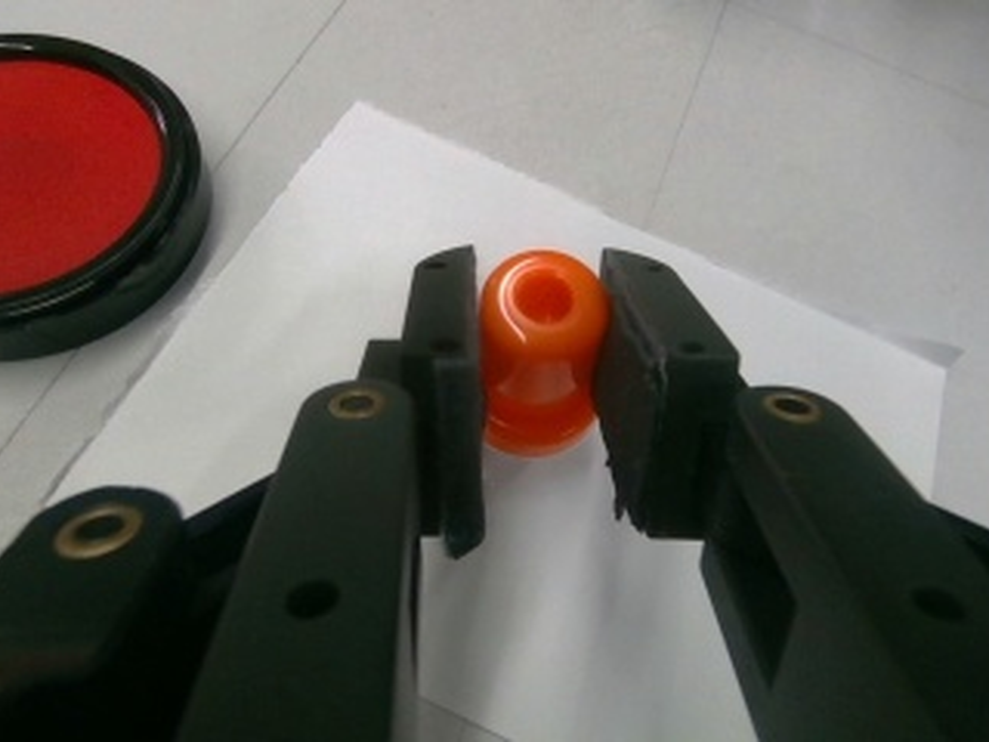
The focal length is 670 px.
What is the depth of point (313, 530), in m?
0.058
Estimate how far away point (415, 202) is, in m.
0.148
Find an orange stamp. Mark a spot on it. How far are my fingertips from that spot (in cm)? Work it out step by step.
Where the fingertips would meet: pixel (521, 342), depth ≈ 10.8 cm
Orange stamp: pixel (542, 353), depth ≈ 10.0 cm
Ahead = object depth - fingertip depth = 10.0 - 10.8 = -0.8 cm
Right of the fingertips ≈ 0.3 cm
Down from the fingertips ≈ 0.2 cm
Distance = √(ahead² + right² + down²) = √((-0.8)² + 0.3² + 0.2²) = 0.9 cm
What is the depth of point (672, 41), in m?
0.181
